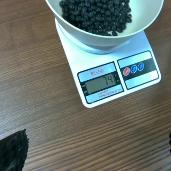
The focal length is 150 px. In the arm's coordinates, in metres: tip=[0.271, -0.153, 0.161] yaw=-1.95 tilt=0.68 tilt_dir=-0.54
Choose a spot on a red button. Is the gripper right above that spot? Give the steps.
Red button: at (127, 71)
Spot straight below the gripper: (88, 127)
Error right in the image: about 0.064 m
Error up in the image: about 0.096 m
Image right, in the arm's axes = (cos(yaw), sin(yaw)) = (cos(-1.95), sin(-1.95)) = (-0.370, -0.929)
Image up, in the arm's axes = (-sin(yaw), cos(yaw)) = (0.929, -0.370)
Move = error right * image right + error up * image up = 0.064 * (-0.370, -0.929) + 0.096 * (0.929, -0.370) = (0.066, -0.095) m
New position = tip + move = (0.271, -0.153) + (0.066, -0.095) = (0.337, -0.248) m
Distance to move = sqrt(0.066^2 + (-0.095)^2) = 0.116 m
Lined up (within 0.02 m)? 0.116 >= 0.02, so no
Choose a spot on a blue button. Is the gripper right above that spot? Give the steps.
Blue button: at (140, 67)
Spot straight below the gripper: (88, 127)
Error right in the image: about 0.088 m
Error up in the image: about 0.104 m
Image right, in the arm's axes = (cos(yaw), sin(yaw)) = (cos(-1.95), sin(-1.95)) = (-0.370, -0.929)
Image up, in the arm's axes = (-sin(yaw), cos(yaw)) = (0.929, -0.370)
Move = error right * image right + error up * image up = 0.088 * (-0.370, -0.929) + 0.104 * (0.929, -0.370) = (0.064, -0.120) m
New position = tip + move = (0.271, -0.153) + (0.064, -0.120) = (0.335, -0.273) m
Distance to move = sqrt(0.064^2 + (-0.120)^2) = 0.136 m
Lined up (within 0.02 m)? 0.136 >= 0.02, so no
